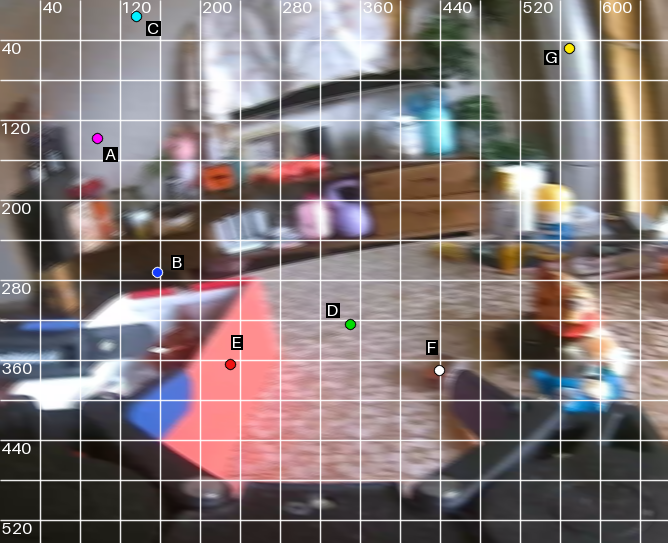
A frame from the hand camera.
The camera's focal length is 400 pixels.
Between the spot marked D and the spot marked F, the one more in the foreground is the spot marked F.
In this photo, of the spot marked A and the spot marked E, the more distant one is the spot marked A.
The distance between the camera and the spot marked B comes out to 2.14 metres.
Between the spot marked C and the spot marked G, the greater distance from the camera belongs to the spot marked C.
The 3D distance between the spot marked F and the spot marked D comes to 0.18 metres.
